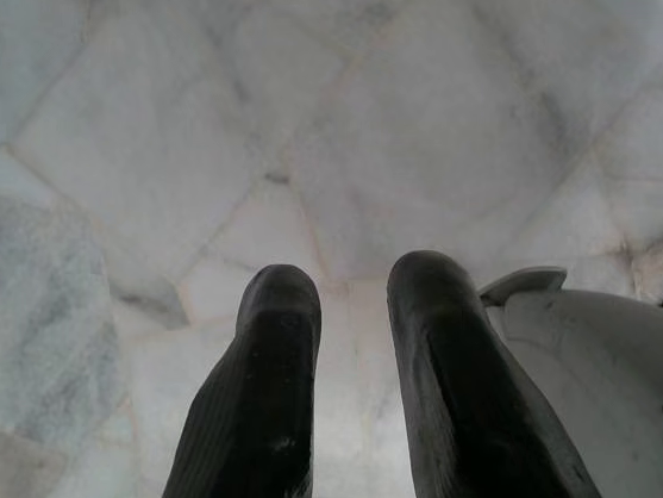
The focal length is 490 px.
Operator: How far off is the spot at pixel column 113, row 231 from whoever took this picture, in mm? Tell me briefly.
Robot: About 646 millimetres from the camera.
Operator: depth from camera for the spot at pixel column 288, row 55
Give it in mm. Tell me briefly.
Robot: I'd estimate 620 millimetres.
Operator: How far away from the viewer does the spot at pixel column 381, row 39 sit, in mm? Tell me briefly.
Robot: About 610 millimetres.
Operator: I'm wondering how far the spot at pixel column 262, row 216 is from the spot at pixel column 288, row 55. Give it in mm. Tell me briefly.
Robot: Straight line: 208 millimetres.
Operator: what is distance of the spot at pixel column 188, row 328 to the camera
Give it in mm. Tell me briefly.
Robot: 638 millimetres.
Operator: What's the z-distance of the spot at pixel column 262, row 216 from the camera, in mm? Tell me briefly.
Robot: Around 629 millimetres.
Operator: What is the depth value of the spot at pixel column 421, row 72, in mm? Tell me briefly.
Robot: 608 millimetres.
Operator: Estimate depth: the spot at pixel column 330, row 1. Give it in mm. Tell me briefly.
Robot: That's 613 millimetres.
